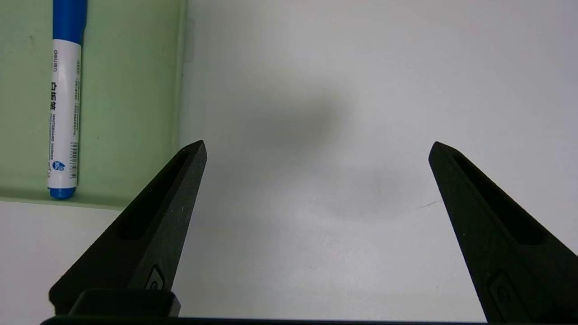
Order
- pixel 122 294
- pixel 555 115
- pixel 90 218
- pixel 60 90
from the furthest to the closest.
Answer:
pixel 555 115 → pixel 90 218 → pixel 60 90 → pixel 122 294

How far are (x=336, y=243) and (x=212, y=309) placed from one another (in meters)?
0.11

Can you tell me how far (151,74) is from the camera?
21.6 cm

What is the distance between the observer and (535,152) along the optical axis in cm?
24.1

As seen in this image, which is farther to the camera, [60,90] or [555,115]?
[555,115]

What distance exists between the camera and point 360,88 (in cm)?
23.0

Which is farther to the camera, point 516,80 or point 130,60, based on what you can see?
point 516,80

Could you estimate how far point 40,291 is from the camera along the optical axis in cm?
21.8

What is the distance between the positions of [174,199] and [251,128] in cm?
13.8

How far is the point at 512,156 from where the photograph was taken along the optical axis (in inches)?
9.42

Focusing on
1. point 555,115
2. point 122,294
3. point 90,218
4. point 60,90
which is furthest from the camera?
point 555,115

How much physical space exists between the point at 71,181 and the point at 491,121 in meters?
0.32

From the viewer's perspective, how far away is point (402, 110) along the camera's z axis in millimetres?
232

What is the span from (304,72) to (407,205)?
0.13 meters

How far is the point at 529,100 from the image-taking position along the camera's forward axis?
0.24 meters

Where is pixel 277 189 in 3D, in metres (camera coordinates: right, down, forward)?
(-0.011, 0.018, 0.227)

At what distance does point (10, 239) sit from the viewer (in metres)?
0.21

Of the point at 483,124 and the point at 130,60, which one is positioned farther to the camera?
the point at 483,124

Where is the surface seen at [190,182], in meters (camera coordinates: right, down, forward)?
(-0.037, 0.006, 0.109)

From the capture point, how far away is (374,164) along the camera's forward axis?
23.2 centimetres

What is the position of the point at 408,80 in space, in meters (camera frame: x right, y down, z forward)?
(0.093, -0.068, 0.232)

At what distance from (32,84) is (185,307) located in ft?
0.65

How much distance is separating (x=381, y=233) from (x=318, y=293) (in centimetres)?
6.9
